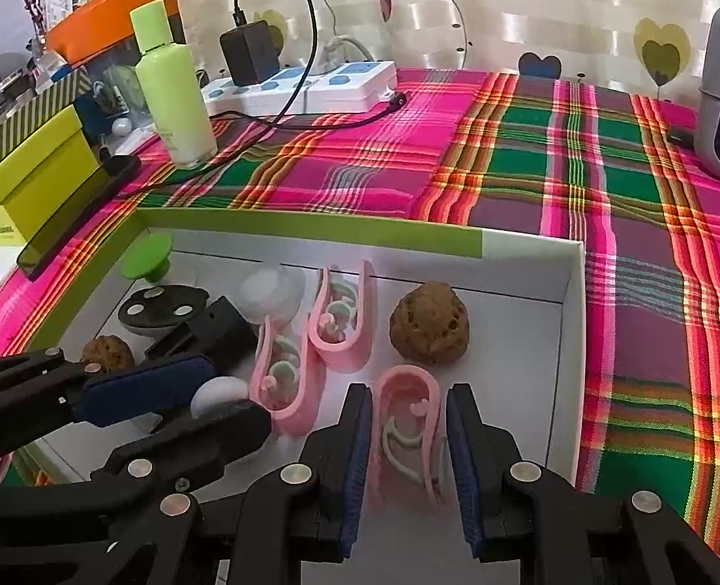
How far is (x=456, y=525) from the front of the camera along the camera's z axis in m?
0.107

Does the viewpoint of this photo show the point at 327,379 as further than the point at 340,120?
No

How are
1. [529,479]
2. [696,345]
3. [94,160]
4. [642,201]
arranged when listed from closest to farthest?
[529,479]
[696,345]
[642,201]
[94,160]

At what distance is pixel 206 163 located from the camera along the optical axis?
1.052ft

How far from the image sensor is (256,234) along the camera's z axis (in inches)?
7.40

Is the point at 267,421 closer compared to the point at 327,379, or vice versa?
the point at 267,421

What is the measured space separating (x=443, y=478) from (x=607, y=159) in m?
0.228

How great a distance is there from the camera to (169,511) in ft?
0.214

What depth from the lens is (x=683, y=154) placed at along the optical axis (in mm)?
212

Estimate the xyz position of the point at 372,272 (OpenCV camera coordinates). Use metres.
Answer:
(0.005, -0.008, 0.174)

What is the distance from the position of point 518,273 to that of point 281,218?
103 millimetres

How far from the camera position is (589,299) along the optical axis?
15.1 cm

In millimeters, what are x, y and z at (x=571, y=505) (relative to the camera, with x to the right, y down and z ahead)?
(39, 41, 61)

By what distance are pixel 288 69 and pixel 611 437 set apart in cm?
43.9

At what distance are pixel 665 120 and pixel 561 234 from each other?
21.2 centimetres

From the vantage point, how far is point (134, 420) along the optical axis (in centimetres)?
15.4

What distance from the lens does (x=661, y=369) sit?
121 mm

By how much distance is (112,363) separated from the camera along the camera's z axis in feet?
0.516

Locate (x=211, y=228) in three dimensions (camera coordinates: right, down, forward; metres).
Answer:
(-0.078, -0.033, 0.199)

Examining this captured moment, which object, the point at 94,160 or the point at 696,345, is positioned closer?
the point at 696,345

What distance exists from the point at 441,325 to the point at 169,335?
11.3 cm

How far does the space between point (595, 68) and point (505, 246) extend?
34.5cm

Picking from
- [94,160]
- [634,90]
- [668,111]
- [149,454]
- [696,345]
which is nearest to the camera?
[149,454]
